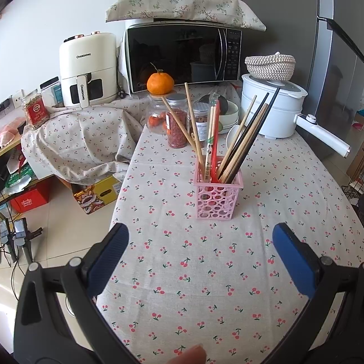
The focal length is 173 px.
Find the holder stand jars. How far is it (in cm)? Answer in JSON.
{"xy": [175, 136], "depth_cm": 45.6}
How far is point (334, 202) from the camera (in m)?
0.344
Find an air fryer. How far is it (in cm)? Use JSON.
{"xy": [88, 69], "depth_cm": 41.2}
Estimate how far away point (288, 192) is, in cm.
37.7
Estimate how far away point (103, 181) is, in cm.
62.8
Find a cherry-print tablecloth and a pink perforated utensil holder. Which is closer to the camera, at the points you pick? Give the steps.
Cherry-print tablecloth: pixel (207, 265), depth ≈ 25.6 cm
Pink perforated utensil holder: pixel (218, 199), depth ≈ 28.2 cm
Compare the depths: 25.6 < 28.2
Answer: cherry-print tablecloth
